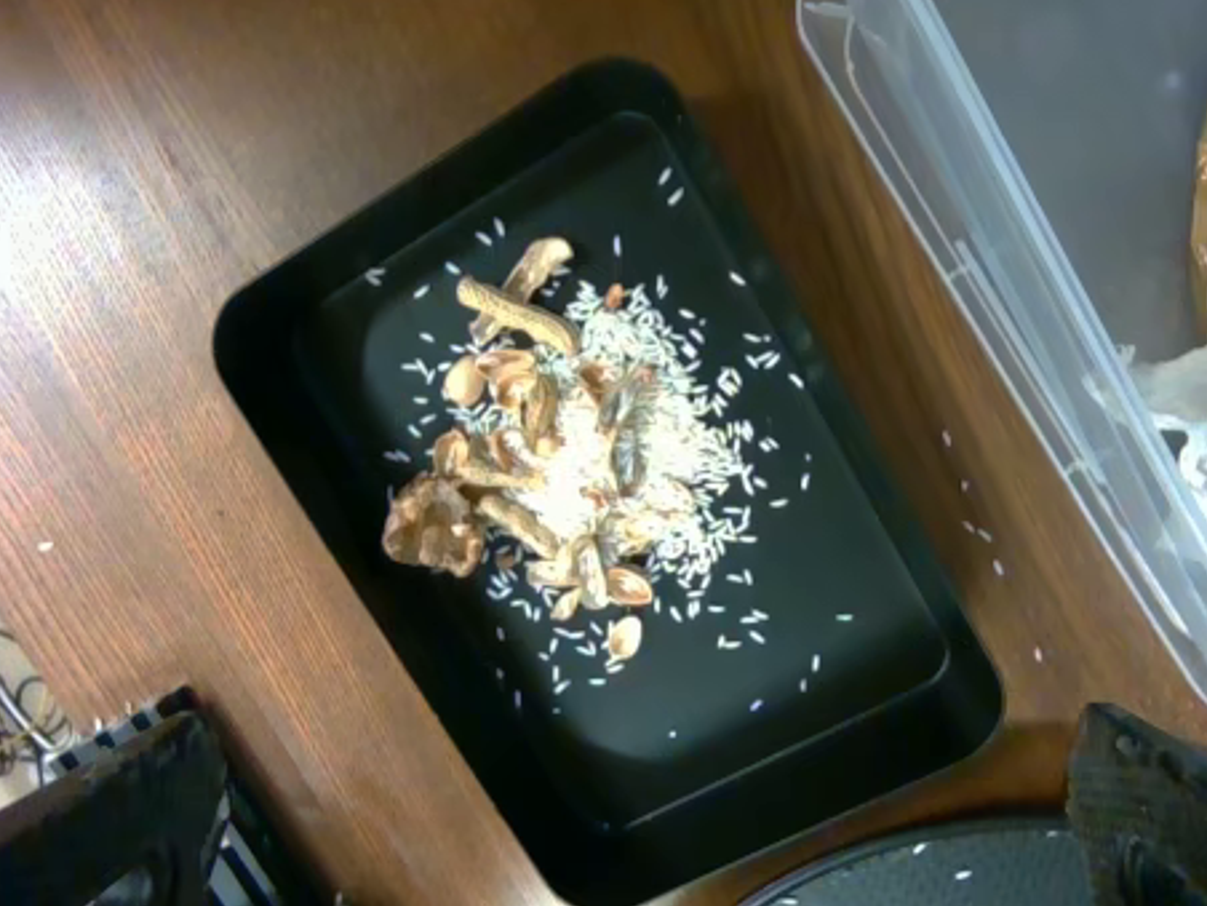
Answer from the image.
Am I right that the shallow black tray at column 655, row 771 is wider than 4 in? (Y/N)
Y
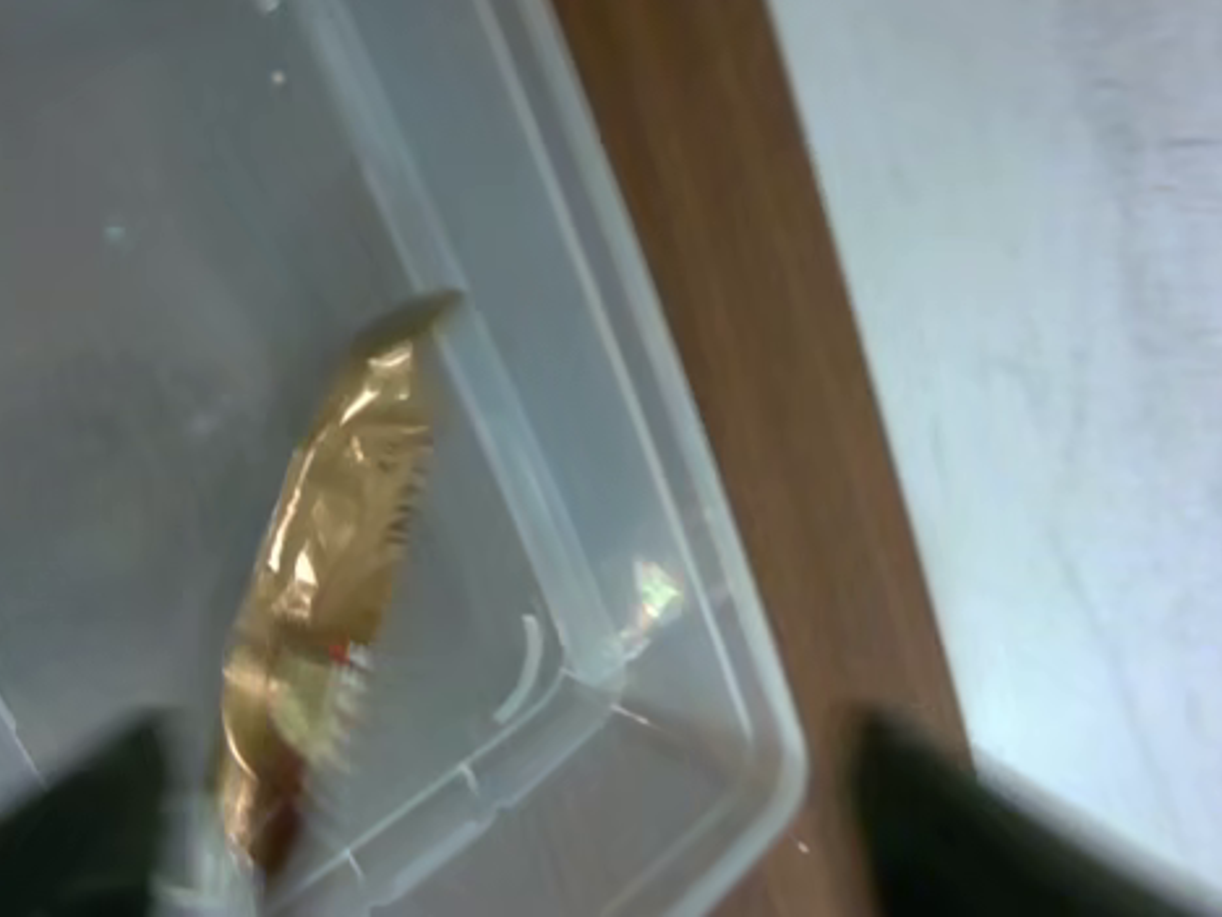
Am I right that the gold wrapper is wider than 0.89 in? (Y/N)
Y
